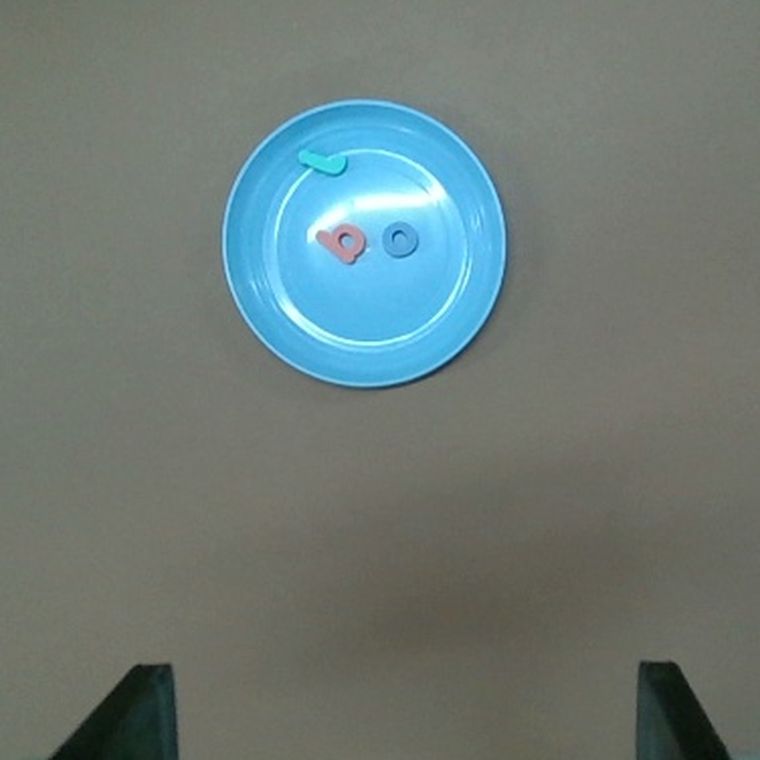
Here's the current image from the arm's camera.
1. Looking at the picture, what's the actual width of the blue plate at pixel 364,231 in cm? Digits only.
19.7
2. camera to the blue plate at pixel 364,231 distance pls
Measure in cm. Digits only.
56.4
